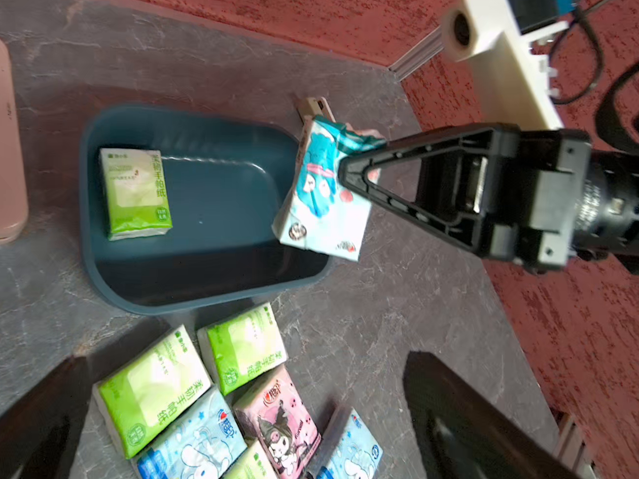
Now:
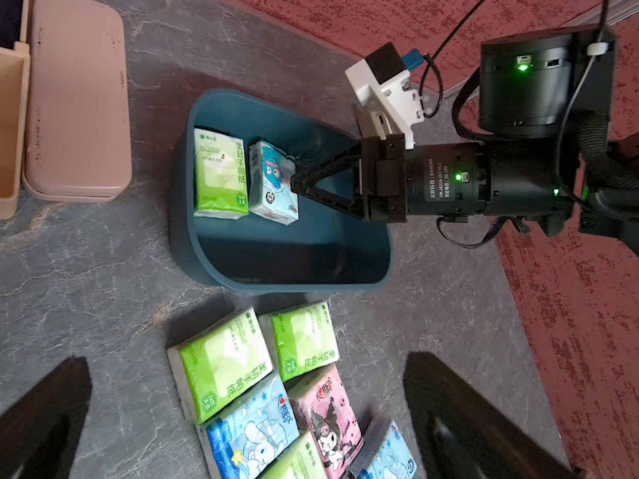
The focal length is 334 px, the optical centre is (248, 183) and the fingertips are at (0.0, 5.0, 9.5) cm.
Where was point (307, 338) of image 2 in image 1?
[248, 345]
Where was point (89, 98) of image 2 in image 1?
out of view
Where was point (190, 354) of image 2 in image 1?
[111, 389]
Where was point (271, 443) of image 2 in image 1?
[213, 463]
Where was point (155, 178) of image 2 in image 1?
[65, 207]
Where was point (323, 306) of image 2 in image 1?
[265, 307]
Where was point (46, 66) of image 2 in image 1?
out of view
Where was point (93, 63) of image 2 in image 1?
out of view
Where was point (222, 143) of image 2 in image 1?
[134, 158]
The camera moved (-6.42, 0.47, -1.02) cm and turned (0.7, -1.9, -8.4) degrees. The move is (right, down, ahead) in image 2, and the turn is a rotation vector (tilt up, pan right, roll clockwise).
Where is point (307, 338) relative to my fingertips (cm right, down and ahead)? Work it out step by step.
Same point in image 1: (248, 345)
Lens distortion: small
Without the rotation = (248, 345) rotated by (-0.7, 1.9, 8.4) degrees = (235, 349)
Shift in x = 235 − 307 = -72 px
Pixels from centre = 235 − 248 = -13 px
Depth = (focal length × move right − pixels from centre × move ahead) ÷ shift = (334 × (-6.42) − (-13) × (-1.02)) ÷ (-72) = (-2144.28 − 13.26) ÷ (-72) = -2157.54 ÷ (-72) = 30.0 cm
Right of the camera ≈ 5.3 cm
Down from the camera ≈ 13.1 cm
From the fingertips = (right, down, depth) − fingertips = (5.3, 13.1, 30.0) − (0.0, 5.0, 9.5) = (5.3, 8.1, 20.5) cm
Between the fingers? no
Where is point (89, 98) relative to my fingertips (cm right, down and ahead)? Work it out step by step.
Same point in image 1: out of view, so can't triangulate
Estimated depth ≈ 25.9 cm
Right of the camera ≈ -12.3 cm
Down from the camera ≈ -6.2 cm
From the fingertips = (right, down, depth) − fingertips = (-12.3, -6.2, 25.9) − (0.0, 5.0, 9.5) = (-12.3, -11.2, 16.4) cm
Between the fingers? no
